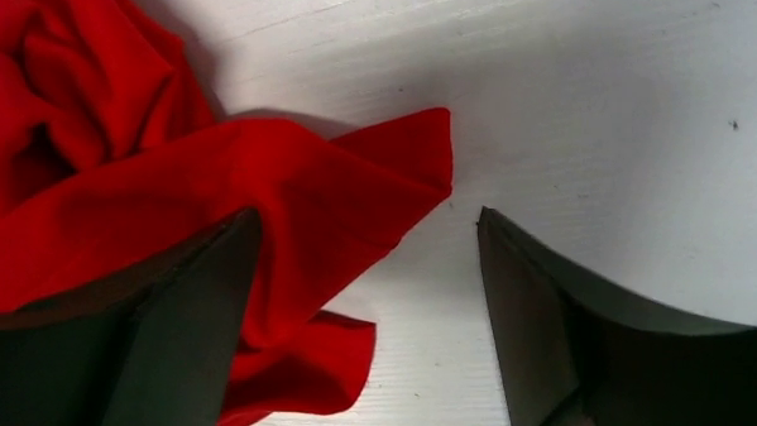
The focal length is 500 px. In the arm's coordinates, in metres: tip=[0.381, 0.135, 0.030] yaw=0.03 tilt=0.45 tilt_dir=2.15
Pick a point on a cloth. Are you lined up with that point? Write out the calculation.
Cloth: at (113, 163)
Spot straight below the gripper: (370, 216)
Offset right in the image ≈ -0.065 m
Offset up in the image ≈ 0.023 m
Image right, in the arm's axes = (cos(yaw), sin(yaw)) = (cos(0.03), sin(0.03)) = (1.000, 0.030)
Image up, in the arm's axes = (-sin(yaw), cos(yaw)) = (-0.030, 1.000)
Move = offset right * image right + offset up * image up = -0.065 * (1.000, 0.030) + 0.023 * (-0.030, 1.000) = (-0.066, 0.021) m
Goal = tip + move = (0.381, 0.135) + (-0.066, 0.021) = (0.315, 0.156) m
Distance to move = sqrt((-0.066)^2 + 0.021^2) = 0.069 m
Lined up (within 0.02 m)? 0.069 >= 0.02, so no
